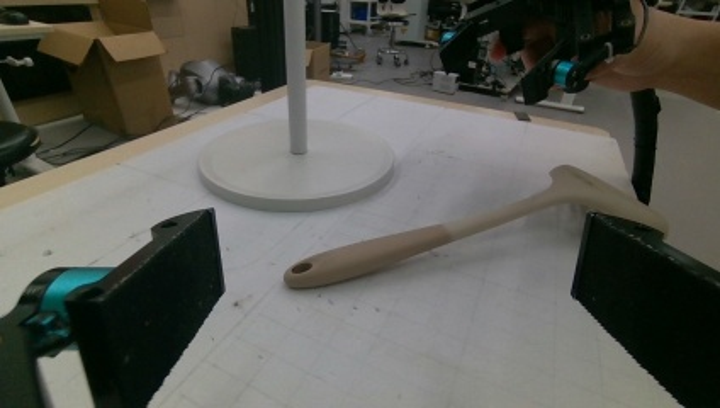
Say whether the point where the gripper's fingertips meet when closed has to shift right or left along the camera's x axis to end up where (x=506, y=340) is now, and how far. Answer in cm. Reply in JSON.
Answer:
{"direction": "right", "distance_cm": 7.8}

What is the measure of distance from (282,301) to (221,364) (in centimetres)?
5.3

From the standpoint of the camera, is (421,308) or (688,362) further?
(421,308)

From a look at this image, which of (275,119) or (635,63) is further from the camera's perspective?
(275,119)

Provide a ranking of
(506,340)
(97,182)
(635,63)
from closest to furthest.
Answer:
(506,340), (635,63), (97,182)

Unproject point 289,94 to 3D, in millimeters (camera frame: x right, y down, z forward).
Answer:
(-71, -111, 372)

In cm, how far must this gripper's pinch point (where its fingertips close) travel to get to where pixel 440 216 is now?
22.7

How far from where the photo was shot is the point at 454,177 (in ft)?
1.305

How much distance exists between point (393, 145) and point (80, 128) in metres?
2.349

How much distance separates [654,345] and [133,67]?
2293mm

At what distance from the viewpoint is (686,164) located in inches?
82.41

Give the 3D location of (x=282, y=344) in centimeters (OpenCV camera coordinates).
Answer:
(-4.5, 8.0, 21.1)

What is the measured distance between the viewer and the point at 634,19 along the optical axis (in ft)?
0.845

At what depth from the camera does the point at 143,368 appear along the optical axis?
0.202ft

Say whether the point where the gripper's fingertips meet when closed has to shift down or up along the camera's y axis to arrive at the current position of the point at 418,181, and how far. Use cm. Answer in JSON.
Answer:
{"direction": "up", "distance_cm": 3.1}

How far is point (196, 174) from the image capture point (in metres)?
0.382

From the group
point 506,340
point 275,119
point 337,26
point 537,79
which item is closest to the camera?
point 506,340

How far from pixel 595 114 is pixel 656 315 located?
3.304 meters

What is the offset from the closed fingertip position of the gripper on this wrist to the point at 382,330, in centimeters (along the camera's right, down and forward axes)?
(0.4, 6.9, 10.8)

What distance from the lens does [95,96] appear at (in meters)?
1.968

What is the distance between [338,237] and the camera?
0.982ft

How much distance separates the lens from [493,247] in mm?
296

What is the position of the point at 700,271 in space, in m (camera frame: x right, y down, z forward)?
(0.058, 0.012, 0.063)

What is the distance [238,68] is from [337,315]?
3298 mm

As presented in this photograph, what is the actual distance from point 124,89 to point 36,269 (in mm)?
2003

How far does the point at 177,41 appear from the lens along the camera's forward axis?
2712mm
